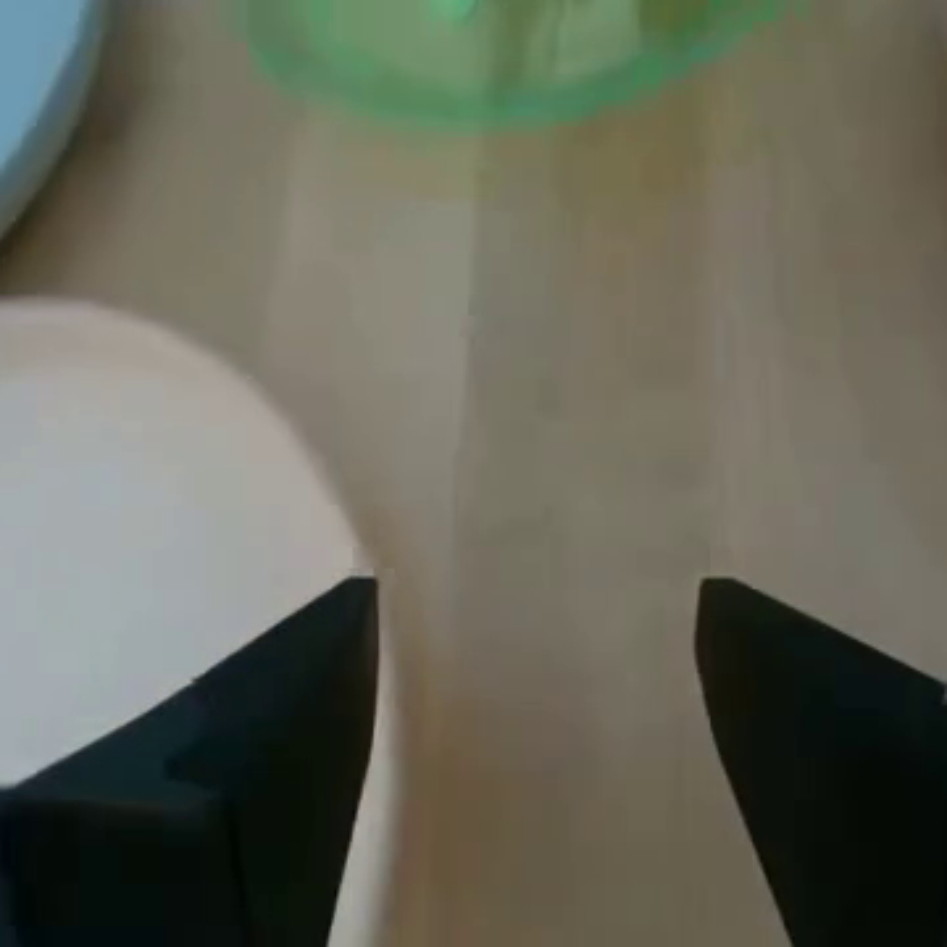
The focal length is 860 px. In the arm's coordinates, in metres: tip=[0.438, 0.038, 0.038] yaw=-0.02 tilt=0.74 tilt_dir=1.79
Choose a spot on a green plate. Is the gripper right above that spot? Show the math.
Green plate: pixel (424, 61)
Where the gripper would land: (577, 682)
Error right in the picture ≈ -0.028 m
Error up in the picture ≈ 0.144 m
Picture right, in the arm's axes = (cos(yaw), sin(yaw)) = (cos(-0.02), sin(-0.02)) = (1.000, -0.020)
Picture up, in the arm's axes = (-sin(yaw), cos(yaw)) = (0.020, 1.000)
Move = error right × picture right + error up × picture up = -0.028 × (1.000, -0.020) + 0.144 × (0.020, 1.000) = (-0.025, 0.145) m
Goal = tip + move = (0.438, 0.038) + (-0.025, 0.145) = (0.413, 0.183) m
Distance to move = √((-0.025)² + 0.145²) = 0.147 m
Lined up (within 0.02 m)? 0.147 ≥ 0.02, so no
